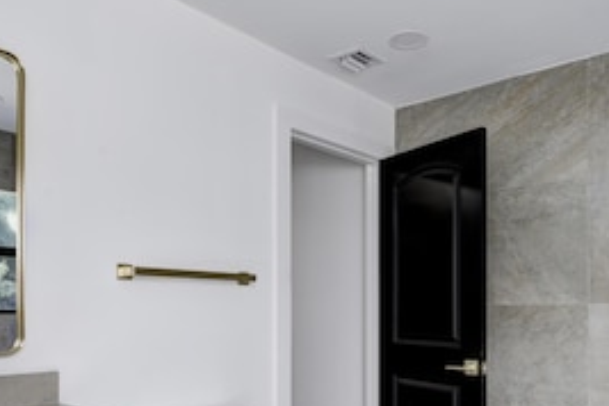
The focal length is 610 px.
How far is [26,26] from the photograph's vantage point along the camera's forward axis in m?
2.04

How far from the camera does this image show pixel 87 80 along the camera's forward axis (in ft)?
7.06

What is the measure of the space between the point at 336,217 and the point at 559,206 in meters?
1.33

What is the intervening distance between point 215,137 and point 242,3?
505 mm

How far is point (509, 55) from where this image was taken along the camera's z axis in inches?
112

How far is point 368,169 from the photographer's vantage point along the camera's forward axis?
3.43 meters

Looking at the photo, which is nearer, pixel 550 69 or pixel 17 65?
pixel 17 65

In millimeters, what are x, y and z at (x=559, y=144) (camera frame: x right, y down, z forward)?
(1209, -258, 2861)

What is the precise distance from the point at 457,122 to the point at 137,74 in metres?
1.70

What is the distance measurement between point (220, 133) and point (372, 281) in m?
1.27

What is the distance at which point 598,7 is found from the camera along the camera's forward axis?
239 centimetres

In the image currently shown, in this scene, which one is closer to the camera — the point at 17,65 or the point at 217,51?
the point at 17,65

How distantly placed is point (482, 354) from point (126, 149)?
1.69m

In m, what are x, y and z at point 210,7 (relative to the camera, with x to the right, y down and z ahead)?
(-0.34, -0.71, 2.52)

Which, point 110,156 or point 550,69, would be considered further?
point 550,69

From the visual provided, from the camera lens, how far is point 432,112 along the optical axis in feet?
11.1

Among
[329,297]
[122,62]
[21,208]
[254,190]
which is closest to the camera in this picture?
[21,208]

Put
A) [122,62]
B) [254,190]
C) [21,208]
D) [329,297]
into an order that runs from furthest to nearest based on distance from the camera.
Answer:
[329,297]
[254,190]
[122,62]
[21,208]

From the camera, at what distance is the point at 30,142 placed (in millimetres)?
1977

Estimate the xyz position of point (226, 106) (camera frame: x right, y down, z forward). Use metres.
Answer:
(-0.30, -0.37, 2.61)

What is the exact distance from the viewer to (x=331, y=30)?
2.65 m

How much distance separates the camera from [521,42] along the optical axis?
107 inches

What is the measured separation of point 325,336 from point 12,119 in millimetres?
2253
